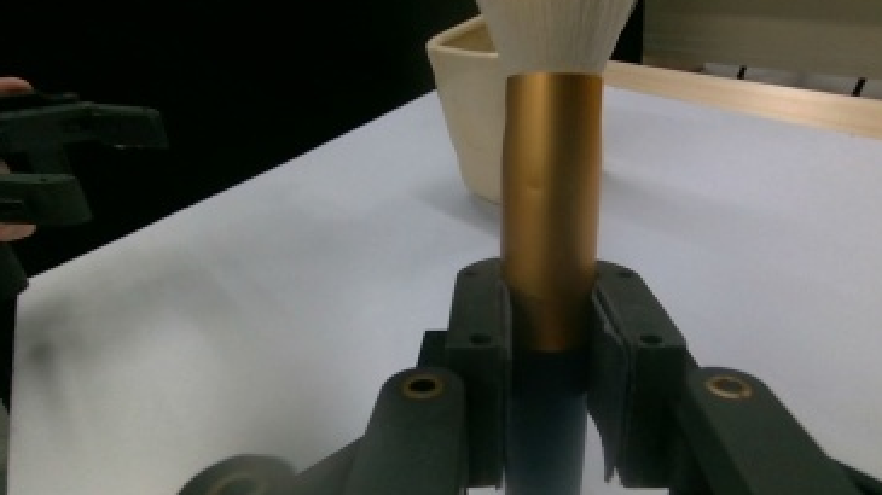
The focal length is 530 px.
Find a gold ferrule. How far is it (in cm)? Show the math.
Pixel: (552, 100)
Opposite edges: (546, 348), (554, 73)
Size in the image = sqrt((554 - 546)^2 + (348 - 73)^2) = 275 px
Physical size ≈ 4.0 cm
Depth = focal length * physical size / size in the image = 530 * 4.0 / 275 = 7.7 cm
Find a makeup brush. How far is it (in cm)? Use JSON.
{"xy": [556, 22], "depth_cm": 7.0}
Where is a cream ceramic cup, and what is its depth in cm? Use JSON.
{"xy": [469, 73], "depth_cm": 29.4}
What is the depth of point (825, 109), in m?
0.41
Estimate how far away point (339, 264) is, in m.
0.35
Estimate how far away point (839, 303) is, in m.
0.24
